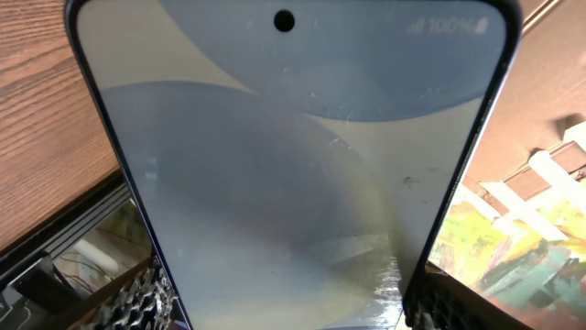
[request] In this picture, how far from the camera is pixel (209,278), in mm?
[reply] 90 millimeters
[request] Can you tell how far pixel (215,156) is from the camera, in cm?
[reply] 6.8 centimeters
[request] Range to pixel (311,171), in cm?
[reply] 7.0 centimeters
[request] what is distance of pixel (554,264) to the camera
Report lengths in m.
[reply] 1.038 meters
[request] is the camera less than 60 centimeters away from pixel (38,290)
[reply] Yes
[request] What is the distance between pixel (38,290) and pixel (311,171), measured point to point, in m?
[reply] 0.370 meters
